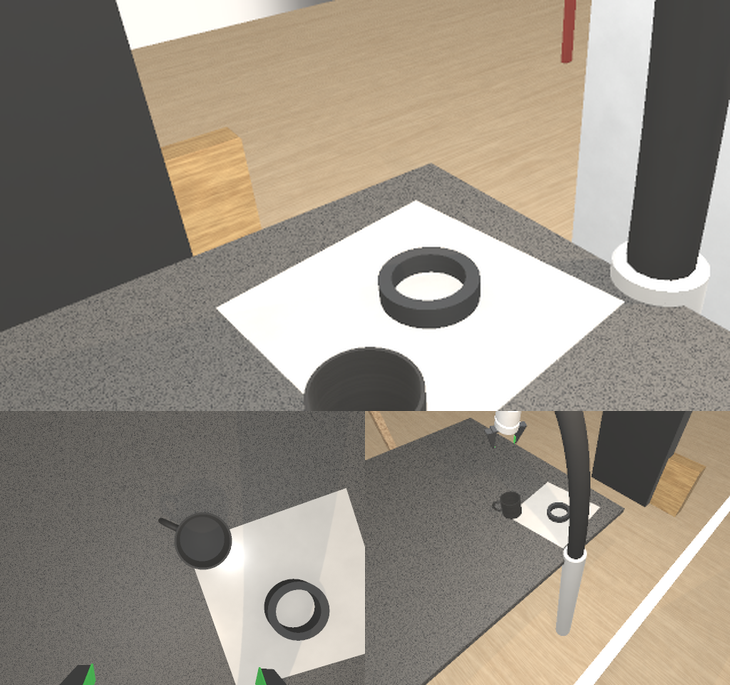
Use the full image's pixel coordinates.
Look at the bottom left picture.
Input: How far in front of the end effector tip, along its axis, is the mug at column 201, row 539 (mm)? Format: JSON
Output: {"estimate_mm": 339}
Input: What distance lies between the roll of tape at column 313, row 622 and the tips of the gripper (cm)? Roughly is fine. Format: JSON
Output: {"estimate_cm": 41}
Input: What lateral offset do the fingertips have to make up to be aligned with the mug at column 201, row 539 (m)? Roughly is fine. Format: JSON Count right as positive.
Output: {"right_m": 0.04}
